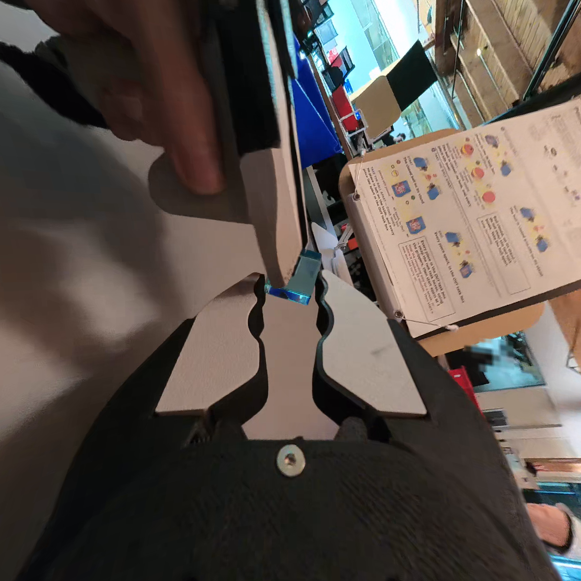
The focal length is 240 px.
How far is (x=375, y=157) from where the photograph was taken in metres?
0.400

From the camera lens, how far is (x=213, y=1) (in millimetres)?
66

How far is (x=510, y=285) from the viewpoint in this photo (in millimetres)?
370

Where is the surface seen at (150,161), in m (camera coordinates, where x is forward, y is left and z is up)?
(0.198, 0.113, 0.105)

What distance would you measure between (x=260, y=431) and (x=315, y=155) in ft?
1.491

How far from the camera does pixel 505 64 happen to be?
13.816 feet

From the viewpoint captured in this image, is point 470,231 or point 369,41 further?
point 369,41

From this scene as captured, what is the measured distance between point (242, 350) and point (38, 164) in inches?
6.20

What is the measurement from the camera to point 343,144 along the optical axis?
66.83 inches

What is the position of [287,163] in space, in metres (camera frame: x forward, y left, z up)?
(0.089, 0.001, 0.046)

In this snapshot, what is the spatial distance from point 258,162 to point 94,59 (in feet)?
0.283

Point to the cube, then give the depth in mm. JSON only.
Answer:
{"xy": [303, 273], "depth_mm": 122}

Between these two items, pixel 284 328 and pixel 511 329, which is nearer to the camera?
pixel 284 328

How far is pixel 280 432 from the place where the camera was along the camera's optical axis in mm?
219

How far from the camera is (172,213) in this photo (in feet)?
0.333

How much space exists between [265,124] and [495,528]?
0.359ft

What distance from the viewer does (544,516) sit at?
1.394 meters

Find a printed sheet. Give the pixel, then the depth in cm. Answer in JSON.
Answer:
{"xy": [456, 220], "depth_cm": 38.2}

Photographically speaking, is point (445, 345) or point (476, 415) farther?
point (445, 345)
